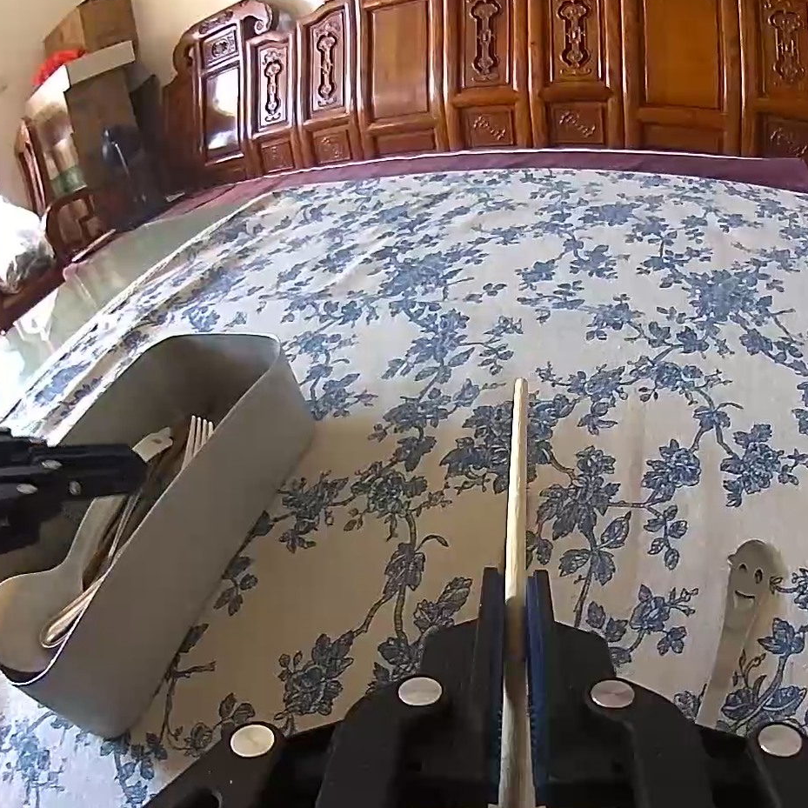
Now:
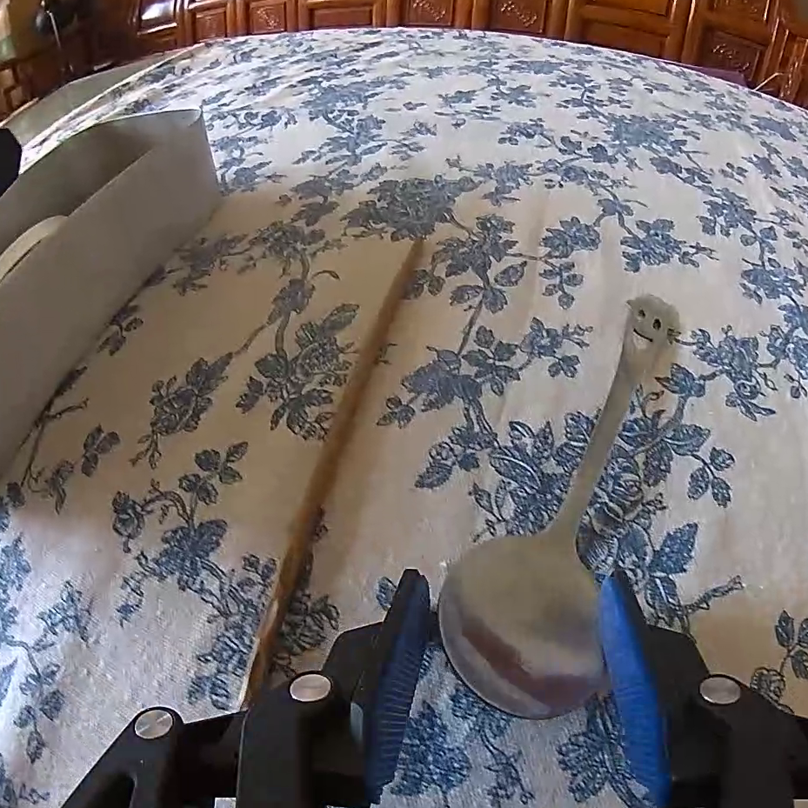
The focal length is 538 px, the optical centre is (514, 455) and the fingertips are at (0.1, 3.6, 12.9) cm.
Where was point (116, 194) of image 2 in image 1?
[213, 447]
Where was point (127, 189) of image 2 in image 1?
[223, 439]
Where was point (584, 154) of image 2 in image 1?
[674, 343]
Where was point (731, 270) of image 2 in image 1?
out of view
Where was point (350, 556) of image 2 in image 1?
out of view
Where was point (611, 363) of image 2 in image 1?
[716, 630]
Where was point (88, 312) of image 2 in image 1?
[200, 571]
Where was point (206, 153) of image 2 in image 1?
[293, 385]
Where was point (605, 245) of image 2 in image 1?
[706, 475]
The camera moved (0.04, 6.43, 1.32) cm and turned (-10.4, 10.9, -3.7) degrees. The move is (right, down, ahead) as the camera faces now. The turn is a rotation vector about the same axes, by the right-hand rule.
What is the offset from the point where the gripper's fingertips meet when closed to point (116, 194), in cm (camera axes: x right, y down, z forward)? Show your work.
Same point in image 1: (213, 447)
Lens distortion: too large to triangulate
Depth by eye: about 15.3 cm
Right of the camera: about -16.2 cm
Down from the camera: about -10.6 cm
From the fingertips = (right, down, depth) - fingertips = (-16.2, -10.6, 15.3) - (0.1, 3.6, 12.9) = (-16.3, -14.2, 2.4) cm
Between the fingers? no
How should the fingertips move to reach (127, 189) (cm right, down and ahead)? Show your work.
Same point in image 1: (223, 439)
Lens distortion: too large to triangulate
Depth by eye: about 15.8 cm
Right of the camera: about -16.0 cm
Down from the camera: about -11.0 cm
From the fingertips = (right, down, depth) - fingertips = (-16.0, -11.0, 15.8) - (0.1, 3.6, 12.9) = (-16.1, -14.6, 2.9) cm
Between the fingers? no
